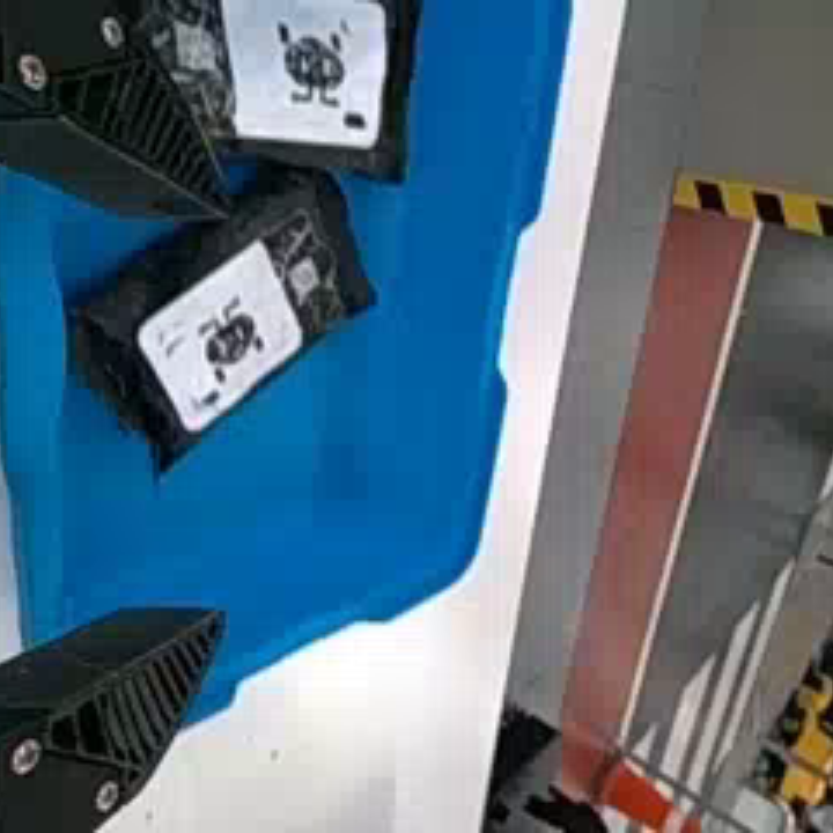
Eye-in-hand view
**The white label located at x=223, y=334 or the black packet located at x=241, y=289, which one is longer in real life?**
The black packet

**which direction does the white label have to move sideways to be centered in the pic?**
Right

